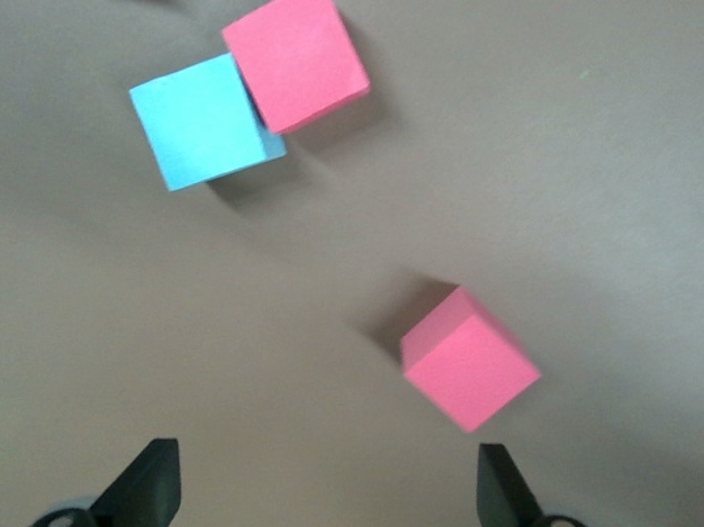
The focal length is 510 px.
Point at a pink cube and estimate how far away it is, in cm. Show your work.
Position in the image: (466, 362)
Endpoints: (424, 317), (503, 405)
Apparent size = √((503 - 424)² + (405 - 317)²) = 118 px
Actual size ≈ 7.9 cm
Distance from the camera = focal length · actual size / apparent size = 510 · 7.9 / 118 = 34.1 cm
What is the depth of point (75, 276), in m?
0.37
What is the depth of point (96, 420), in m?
0.41
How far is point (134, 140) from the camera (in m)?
0.34
